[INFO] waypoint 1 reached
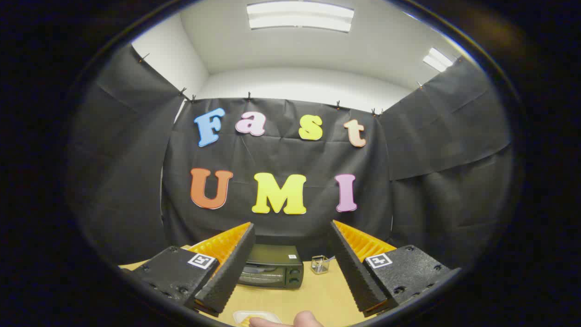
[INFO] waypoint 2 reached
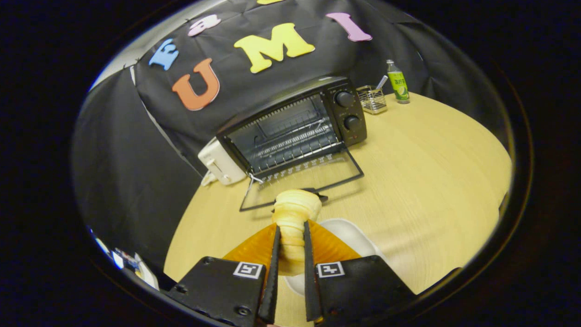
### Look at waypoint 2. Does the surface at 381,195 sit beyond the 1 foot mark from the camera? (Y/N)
N.

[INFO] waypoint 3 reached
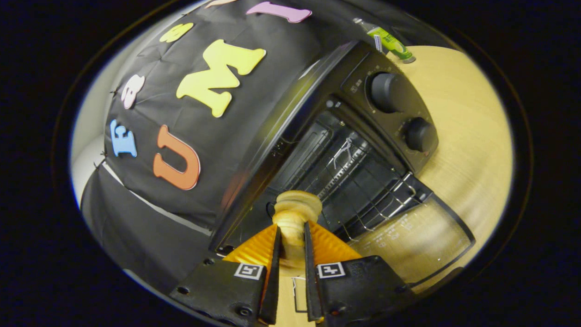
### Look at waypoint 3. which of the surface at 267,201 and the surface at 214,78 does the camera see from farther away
The surface at 214,78.

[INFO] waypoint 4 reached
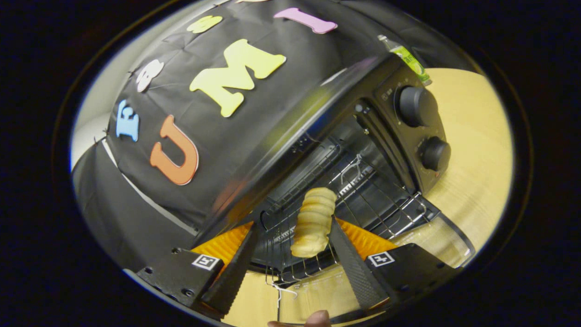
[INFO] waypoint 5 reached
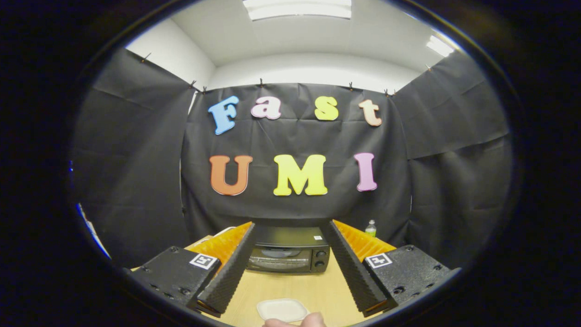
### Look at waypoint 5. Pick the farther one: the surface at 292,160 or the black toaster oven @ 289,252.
The surface at 292,160.

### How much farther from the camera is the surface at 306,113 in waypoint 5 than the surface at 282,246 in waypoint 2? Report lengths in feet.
3.3 feet.

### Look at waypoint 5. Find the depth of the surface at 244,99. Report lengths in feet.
3.9 feet.

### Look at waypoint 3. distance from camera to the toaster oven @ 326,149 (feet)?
1.0 feet.

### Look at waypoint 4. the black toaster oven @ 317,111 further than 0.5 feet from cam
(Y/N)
N.

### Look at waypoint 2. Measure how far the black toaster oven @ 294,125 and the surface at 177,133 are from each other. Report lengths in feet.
2.7 feet.

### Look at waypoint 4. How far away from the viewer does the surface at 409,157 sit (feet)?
0.3 feet.

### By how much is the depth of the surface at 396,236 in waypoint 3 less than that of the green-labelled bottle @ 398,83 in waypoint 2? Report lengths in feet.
0.7 feet.

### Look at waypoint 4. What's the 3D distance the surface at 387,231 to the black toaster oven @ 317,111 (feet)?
0.6 feet.

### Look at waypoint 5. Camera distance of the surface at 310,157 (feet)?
3.4 feet.

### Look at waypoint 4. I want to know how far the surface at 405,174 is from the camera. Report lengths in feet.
0.4 feet.

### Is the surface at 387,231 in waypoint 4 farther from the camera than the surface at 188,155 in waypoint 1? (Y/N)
N.

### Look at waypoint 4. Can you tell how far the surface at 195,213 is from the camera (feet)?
2.2 feet.

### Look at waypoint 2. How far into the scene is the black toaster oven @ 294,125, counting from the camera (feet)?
1.6 feet.

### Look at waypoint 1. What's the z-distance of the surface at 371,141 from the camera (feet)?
3.8 feet.

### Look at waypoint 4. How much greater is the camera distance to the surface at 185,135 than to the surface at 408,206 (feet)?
1.4 feet.

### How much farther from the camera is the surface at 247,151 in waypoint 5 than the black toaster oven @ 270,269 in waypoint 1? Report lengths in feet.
2.2 feet.

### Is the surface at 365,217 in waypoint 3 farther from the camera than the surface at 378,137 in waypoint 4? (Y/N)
Y.

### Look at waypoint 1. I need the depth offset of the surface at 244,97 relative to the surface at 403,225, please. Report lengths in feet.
1.7 feet.

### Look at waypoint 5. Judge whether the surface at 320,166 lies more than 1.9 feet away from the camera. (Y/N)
Y.

